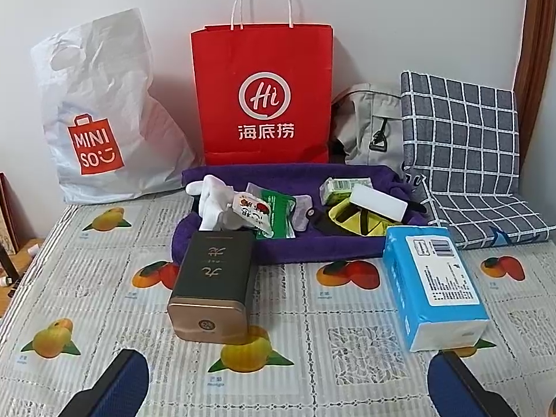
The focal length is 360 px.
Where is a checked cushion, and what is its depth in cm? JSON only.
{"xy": [462, 147], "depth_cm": 56.6}
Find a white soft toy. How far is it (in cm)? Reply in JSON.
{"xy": [212, 202], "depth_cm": 45.2}
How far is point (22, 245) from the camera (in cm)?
77.1
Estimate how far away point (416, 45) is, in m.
0.61
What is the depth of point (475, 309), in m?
0.35
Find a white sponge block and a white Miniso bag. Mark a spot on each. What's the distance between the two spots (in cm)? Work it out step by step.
White sponge block: pixel (379, 202), depth ≈ 48.7 cm
White Miniso bag: pixel (101, 118), depth ≈ 45.4 cm
Offset across the image ≈ 42.6 cm
Depth offset = 48.7 - 45.4 = 3.3 cm
Distance = √(offset across the image² + depth offset²) = √(42.6² + 3.3²) = 42.7 cm
